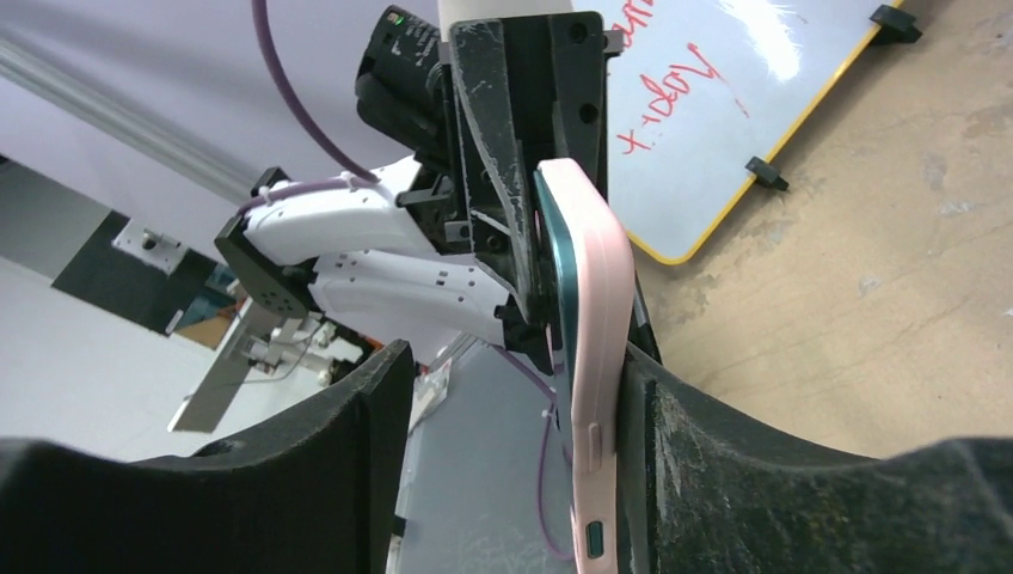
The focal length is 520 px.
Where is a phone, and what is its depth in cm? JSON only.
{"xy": [585, 233], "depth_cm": 11.2}
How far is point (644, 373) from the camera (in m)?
0.11
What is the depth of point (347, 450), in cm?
8.8
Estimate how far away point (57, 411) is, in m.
2.45
